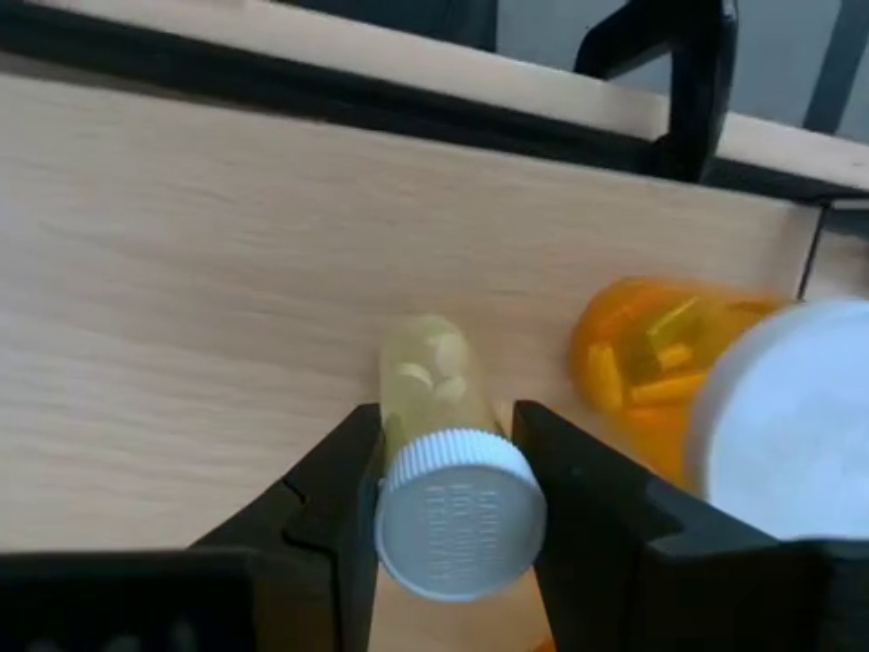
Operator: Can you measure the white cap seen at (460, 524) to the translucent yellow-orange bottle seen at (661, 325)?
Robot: roughly 8.1 cm
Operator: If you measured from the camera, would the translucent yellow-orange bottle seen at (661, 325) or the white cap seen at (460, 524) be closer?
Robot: Closer: the white cap
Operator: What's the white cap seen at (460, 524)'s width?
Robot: I'd put it at 2.2 cm.
